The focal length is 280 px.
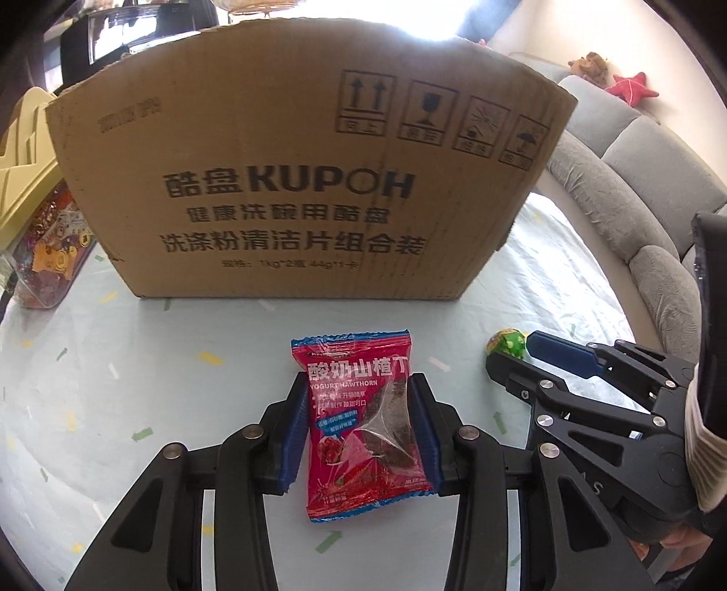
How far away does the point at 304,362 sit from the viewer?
0.116m

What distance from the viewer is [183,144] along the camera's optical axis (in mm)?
74

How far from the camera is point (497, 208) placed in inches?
4.45

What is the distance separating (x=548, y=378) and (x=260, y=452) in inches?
4.97

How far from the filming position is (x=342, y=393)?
11.0 cm

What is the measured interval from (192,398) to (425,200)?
6.00 inches

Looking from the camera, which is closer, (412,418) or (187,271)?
(412,418)

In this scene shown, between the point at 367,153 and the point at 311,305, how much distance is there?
0.101 metres

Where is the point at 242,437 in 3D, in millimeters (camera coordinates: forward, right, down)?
(71, -35, 38)

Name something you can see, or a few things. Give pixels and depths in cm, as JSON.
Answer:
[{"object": "red snack packet", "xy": [363, 427], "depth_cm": 10.5}, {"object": "cardboard box", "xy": [291, 182], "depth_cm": 9.7}]

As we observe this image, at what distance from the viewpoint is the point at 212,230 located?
0.113 metres

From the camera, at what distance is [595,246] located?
63.6cm

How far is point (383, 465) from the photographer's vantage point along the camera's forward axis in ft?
0.326

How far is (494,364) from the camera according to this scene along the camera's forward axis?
147 mm

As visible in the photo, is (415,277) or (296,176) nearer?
(296,176)

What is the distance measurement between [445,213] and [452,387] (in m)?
0.096

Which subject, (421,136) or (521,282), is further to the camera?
(521,282)

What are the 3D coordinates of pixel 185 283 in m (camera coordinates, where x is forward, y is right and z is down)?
(0.143, -0.105, -0.015)
